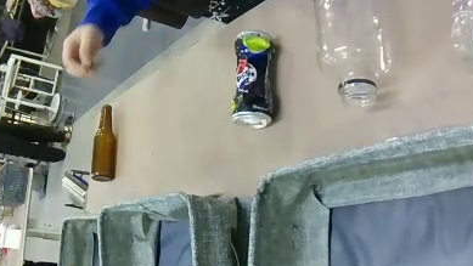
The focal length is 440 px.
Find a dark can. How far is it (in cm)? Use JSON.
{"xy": [253, 100], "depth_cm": 56.0}
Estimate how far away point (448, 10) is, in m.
0.363
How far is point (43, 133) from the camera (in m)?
4.620
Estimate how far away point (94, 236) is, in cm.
107.2
